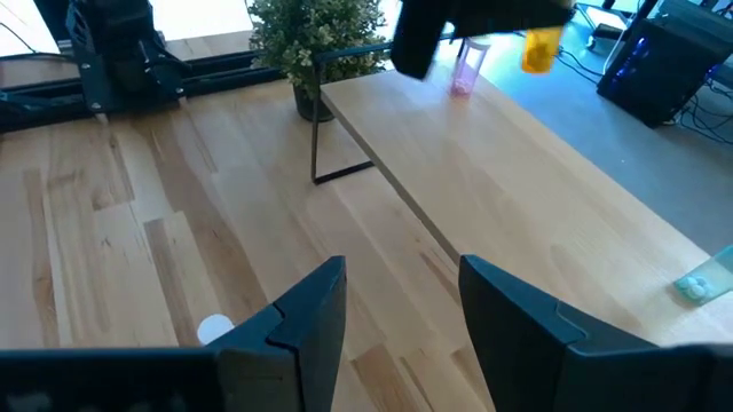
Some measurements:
The depth of the point at (139, 37) is 19in.
Of the point at (101, 269) and the point at (668, 47), the camera is farther from the point at (668, 47).
Of the point at (636, 102) and the point at (391, 364), nearest the camera position is the point at (391, 364).
A straight line from the point at (139, 37) to the point at (636, 102) would be 111in long.
